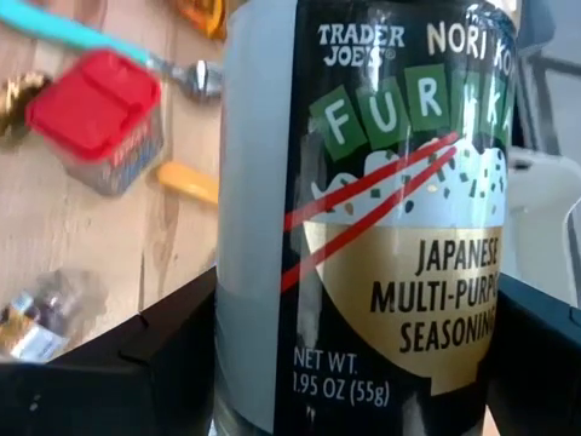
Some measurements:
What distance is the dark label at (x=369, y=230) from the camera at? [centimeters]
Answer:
6.1 centimeters
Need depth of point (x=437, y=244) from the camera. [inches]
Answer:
2.5 inches
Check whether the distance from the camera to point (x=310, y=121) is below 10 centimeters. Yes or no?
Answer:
yes
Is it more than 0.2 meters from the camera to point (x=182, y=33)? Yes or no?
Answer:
yes
